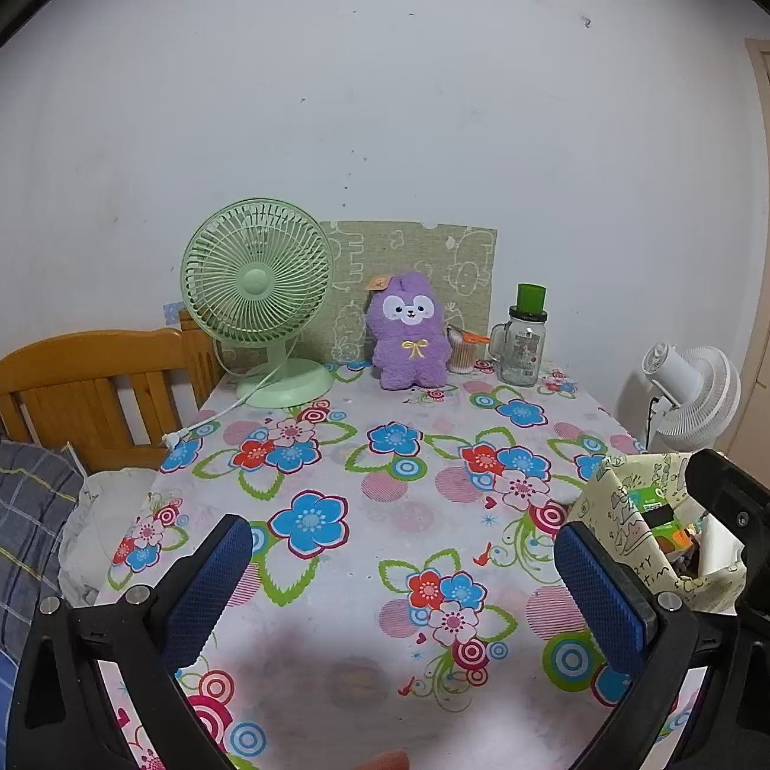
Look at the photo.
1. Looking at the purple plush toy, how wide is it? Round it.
12 centimetres
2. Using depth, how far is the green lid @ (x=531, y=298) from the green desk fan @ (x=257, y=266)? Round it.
45 centimetres
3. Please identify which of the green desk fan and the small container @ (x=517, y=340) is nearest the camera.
the green desk fan
